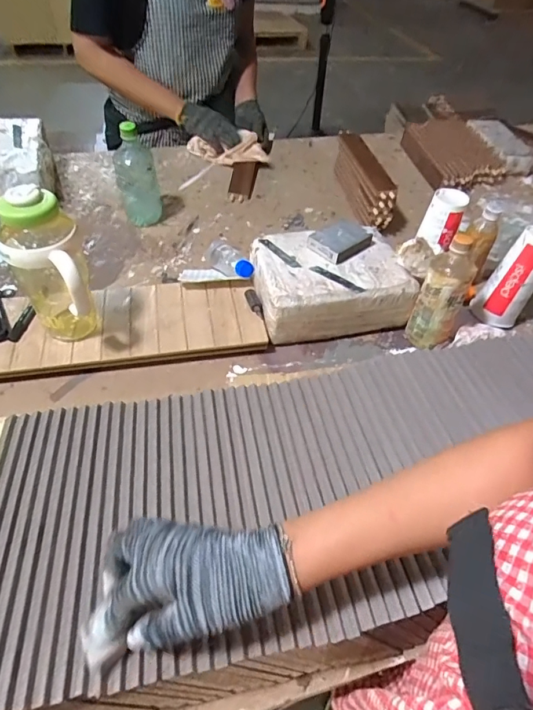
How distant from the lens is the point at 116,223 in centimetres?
100.8

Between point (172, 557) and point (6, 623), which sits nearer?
point (172, 557)

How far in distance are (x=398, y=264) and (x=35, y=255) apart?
1.909 feet

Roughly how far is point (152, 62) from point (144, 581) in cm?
124.7

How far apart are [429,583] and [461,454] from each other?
0.445 feet

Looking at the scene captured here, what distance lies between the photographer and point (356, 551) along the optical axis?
0.34 m

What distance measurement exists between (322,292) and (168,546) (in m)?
0.50

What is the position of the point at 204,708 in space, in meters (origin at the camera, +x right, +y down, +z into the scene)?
(-0.058, 0.330, 0.417)

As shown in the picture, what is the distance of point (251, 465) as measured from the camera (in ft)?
1.66

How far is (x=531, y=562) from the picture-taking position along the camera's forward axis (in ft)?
0.67

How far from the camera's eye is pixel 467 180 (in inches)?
46.23

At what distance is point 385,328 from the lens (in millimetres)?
818

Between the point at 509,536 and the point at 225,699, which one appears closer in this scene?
the point at 509,536

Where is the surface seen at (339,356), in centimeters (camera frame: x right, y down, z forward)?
(12.7, 0.3, 78.4)

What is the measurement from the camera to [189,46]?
3.780 feet

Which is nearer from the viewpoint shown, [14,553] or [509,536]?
[509,536]

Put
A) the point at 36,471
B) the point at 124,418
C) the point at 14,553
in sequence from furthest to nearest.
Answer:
the point at 124,418, the point at 36,471, the point at 14,553

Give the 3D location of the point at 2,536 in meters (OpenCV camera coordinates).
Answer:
(-0.260, 0.179, 0.440)

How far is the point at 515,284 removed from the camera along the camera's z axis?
78.4 centimetres

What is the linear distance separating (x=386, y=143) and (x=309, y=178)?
0.31 metres

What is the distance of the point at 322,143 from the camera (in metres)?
1.29

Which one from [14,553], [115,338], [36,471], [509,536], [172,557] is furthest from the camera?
[115,338]

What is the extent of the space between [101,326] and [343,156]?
2.518ft
